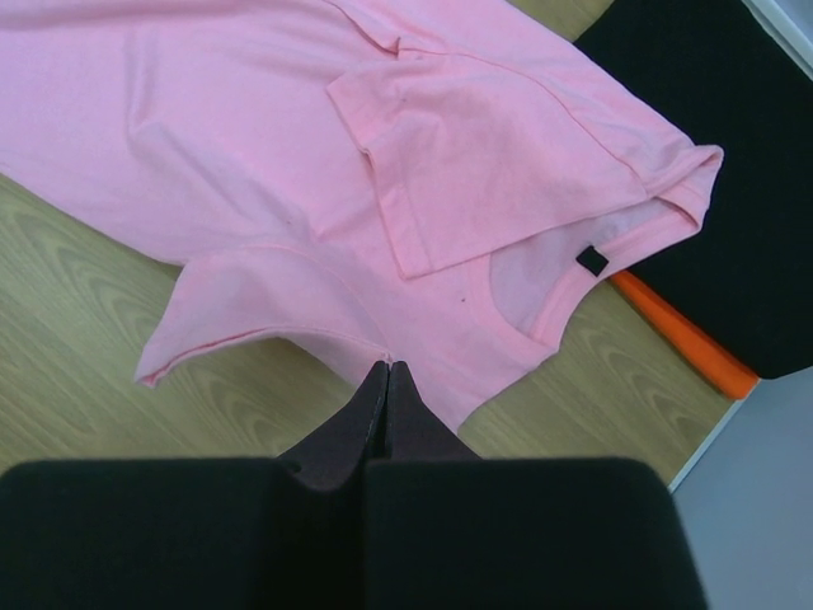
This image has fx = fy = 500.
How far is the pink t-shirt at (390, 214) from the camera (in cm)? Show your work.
True size ≈ 43.0 cm
Edge pixels: (70, 214), (703, 214)
Apparent size = 703 - 70 = 633 px
Distance from the camera = focal length · true size / apparent size = 500 · 43.0 / 633 = 34.0 cm
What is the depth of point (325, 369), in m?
0.359
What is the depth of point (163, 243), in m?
0.346
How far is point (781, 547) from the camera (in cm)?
34.2
